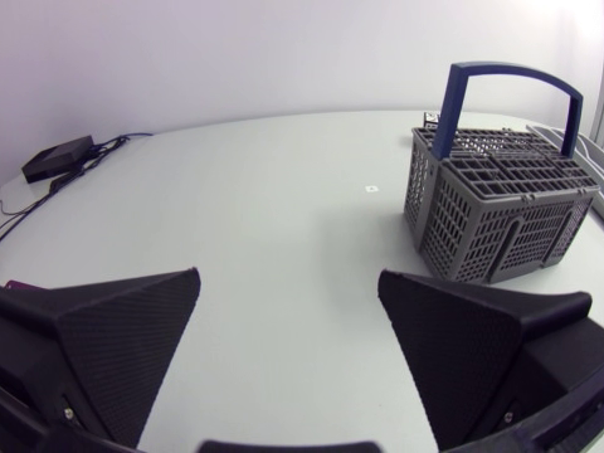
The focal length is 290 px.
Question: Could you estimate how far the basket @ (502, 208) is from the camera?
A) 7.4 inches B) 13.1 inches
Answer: A

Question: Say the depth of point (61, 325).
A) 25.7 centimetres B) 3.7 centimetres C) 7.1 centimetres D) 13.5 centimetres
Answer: B

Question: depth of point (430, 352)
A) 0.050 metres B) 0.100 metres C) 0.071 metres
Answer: C

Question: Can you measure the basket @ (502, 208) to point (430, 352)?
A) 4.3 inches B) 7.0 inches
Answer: B

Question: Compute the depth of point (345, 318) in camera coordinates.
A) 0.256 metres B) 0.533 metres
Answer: A

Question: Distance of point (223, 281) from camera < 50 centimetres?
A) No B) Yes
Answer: B

